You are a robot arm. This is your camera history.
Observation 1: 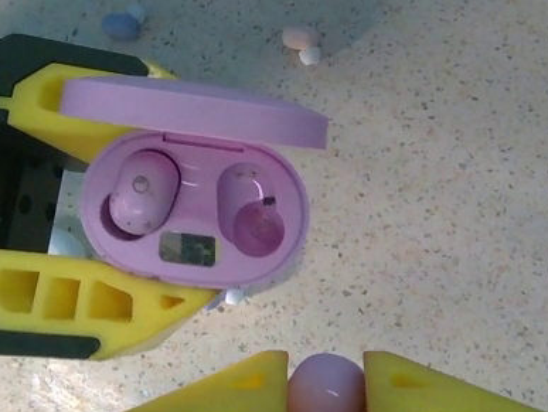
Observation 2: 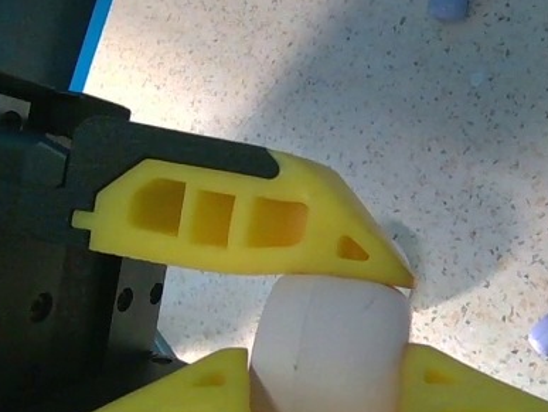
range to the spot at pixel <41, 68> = 0.669 m.
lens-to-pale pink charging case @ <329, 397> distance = 0.082 m.
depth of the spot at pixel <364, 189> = 0.323 m.
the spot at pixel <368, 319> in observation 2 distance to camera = 0.090 m.
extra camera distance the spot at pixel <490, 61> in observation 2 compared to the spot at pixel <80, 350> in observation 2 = 0.123 m.
